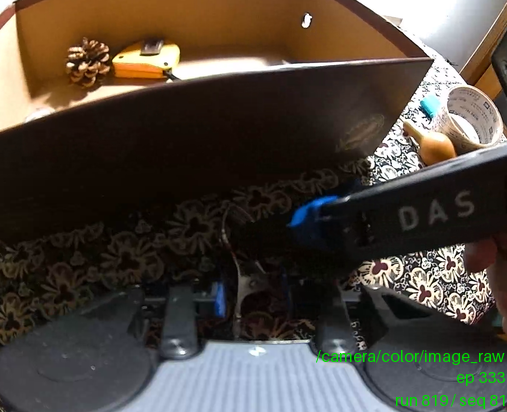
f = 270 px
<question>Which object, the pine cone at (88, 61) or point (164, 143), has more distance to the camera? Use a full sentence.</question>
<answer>In terms of distance to the camera, between the pine cone at (88, 61) and point (164, 143) the larger belongs to the pine cone at (88, 61).</answer>
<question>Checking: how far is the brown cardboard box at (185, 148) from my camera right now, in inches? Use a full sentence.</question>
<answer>The z-distance from the camera to the brown cardboard box at (185, 148) is 4.6 inches.</answer>
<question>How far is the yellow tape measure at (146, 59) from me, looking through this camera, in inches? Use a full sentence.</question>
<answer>Relative to the camera, the yellow tape measure at (146, 59) sits at a depth of 8.5 inches.</answer>
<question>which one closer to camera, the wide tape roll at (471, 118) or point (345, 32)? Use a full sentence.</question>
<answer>Comparing how far the wide tape roll at (471, 118) and point (345, 32) are from the camera, the nearer is point (345, 32).</answer>
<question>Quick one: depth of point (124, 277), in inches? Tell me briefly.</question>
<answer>Point (124, 277) sits 5.9 inches from the camera.</answer>
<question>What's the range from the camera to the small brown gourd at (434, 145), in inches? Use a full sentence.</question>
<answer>The range from the camera to the small brown gourd at (434, 145) is 8.8 inches.</answer>
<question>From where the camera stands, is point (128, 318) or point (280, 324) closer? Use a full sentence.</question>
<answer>Of point (128, 318) and point (280, 324), the lower depth value goes to point (128, 318).</answer>
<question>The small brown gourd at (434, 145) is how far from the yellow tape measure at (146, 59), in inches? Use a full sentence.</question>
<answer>The distance separating the yellow tape measure at (146, 59) and the small brown gourd at (434, 145) is roughly 11.5 inches.</answer>
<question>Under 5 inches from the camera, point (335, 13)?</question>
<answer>Nope.</answer>
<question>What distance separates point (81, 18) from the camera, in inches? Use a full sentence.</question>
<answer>From the viewpoint of this photo, point (81, 18) is 7.0 inches away.</answer>
